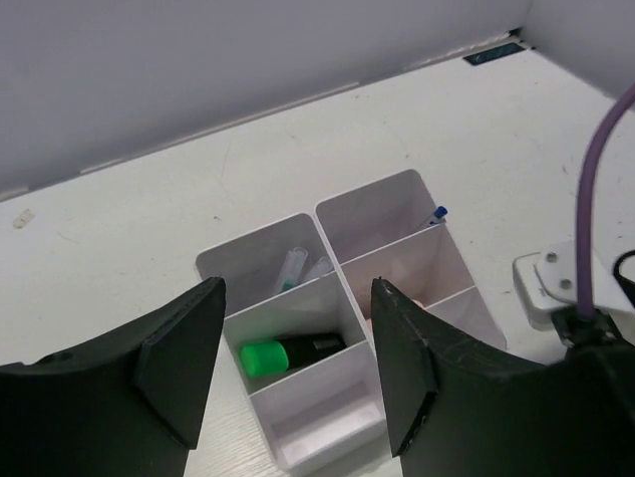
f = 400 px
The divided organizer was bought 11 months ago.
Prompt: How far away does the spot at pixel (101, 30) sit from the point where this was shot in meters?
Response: 0.456m.

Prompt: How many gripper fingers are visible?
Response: There are two gripper fingers visible.

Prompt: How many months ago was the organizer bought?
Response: The organizer was bought 11 months ago.

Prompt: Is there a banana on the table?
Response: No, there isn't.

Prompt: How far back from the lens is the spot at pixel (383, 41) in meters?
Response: 0.632m.

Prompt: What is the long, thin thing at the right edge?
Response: A purple cable.

